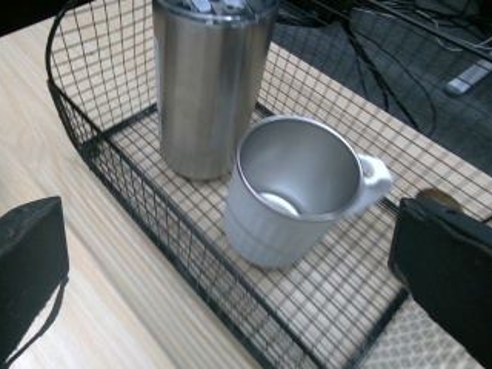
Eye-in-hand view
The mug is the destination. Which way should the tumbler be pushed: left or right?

right

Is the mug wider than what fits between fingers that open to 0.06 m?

Yep.

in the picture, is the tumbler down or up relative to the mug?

up

